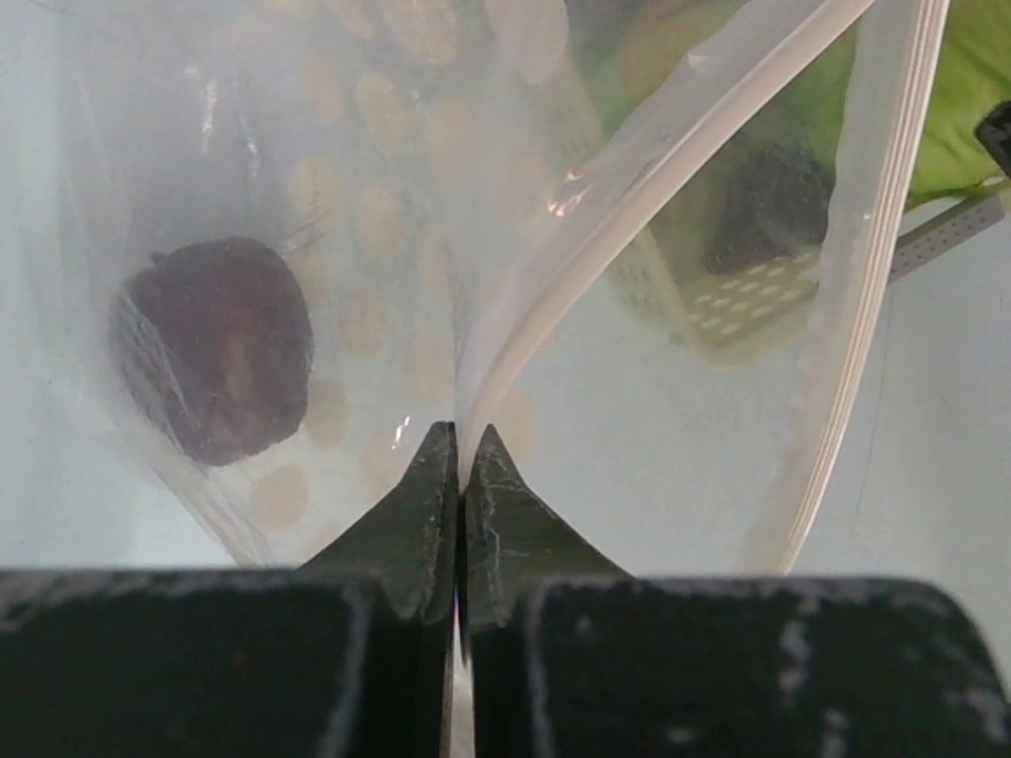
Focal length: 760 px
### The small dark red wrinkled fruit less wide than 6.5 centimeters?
no

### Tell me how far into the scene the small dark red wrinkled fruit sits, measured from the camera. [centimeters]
32.5 centimeters

